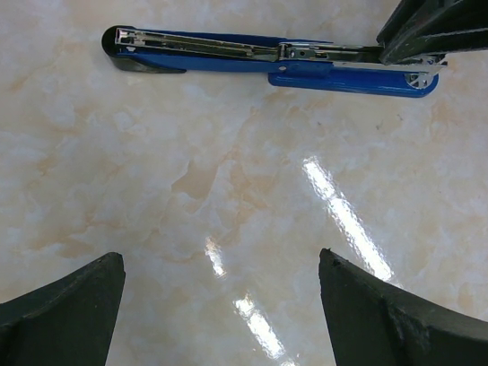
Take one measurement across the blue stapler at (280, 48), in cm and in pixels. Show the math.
True span ≈ 27.0 cm
Opposite edges: (103, 48), (481, 48)
Span in pixels = 481 - 103 = 378 px
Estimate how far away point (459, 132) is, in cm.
31.6
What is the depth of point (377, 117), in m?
0.311
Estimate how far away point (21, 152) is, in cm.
28.5
